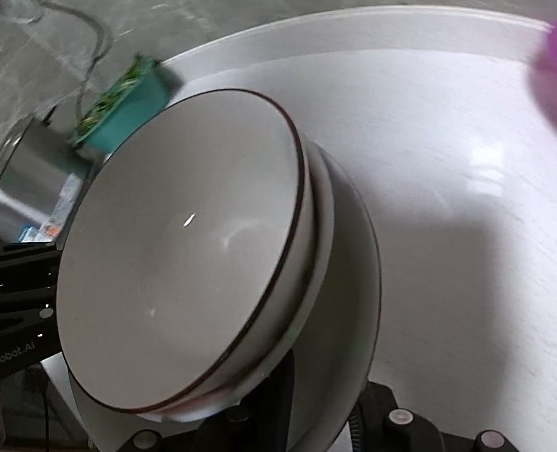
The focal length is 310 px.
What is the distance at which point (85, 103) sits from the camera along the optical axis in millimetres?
629

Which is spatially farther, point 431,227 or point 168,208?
point 431,227

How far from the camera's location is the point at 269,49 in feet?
1.29

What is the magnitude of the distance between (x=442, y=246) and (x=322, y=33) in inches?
12.01

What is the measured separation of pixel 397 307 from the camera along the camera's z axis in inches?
7.34

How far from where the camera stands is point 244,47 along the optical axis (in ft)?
1.33

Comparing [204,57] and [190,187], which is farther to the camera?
[204,57]

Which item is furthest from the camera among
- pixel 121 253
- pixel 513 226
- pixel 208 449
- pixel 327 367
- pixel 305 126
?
pixel 305 126

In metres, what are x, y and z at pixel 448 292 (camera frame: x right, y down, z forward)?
(0.108, 0.040, 0.175)

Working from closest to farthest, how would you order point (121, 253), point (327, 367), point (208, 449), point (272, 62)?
point (208, 449) < point (327, 367) < point (121, 253) < point (272, 62)

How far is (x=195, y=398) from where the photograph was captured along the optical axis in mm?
70

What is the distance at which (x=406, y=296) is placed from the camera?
18.7cm

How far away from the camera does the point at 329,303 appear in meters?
0.09

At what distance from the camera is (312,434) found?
0.256 feet

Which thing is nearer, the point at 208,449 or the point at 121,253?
the point at 208,449

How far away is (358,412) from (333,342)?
2.3 centimetres

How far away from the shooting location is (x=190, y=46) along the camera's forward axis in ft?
1.44

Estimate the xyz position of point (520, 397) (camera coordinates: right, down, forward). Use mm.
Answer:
(141, 95, 120)

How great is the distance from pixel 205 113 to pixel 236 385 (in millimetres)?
97

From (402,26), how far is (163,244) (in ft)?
1.10

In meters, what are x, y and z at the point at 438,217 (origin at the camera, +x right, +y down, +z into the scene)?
(0.112, -0.009, 0.201)

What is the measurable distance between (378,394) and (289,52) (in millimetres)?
426

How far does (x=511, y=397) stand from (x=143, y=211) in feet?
0.73
